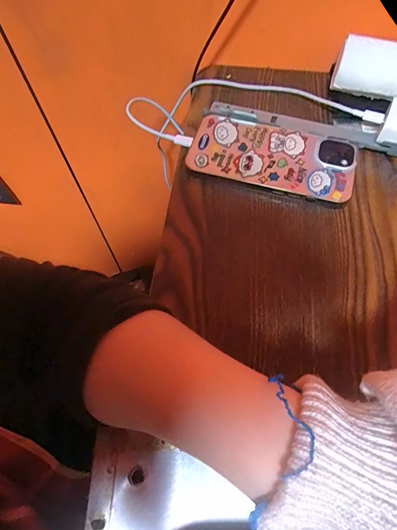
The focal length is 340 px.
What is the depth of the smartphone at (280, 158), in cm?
29.9
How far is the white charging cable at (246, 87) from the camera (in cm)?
34.2
